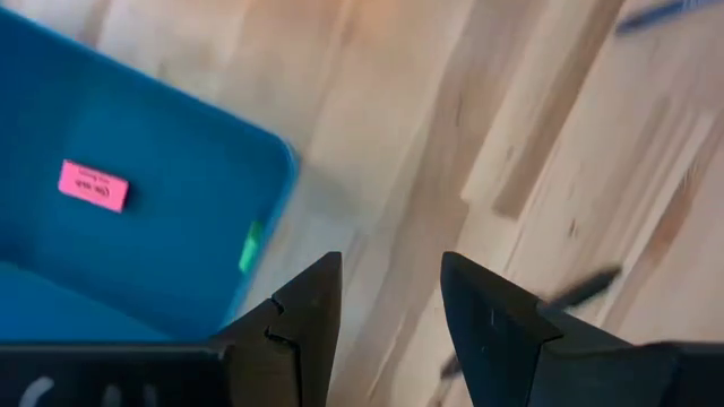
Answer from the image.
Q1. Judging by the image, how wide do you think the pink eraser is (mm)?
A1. 22 mm.

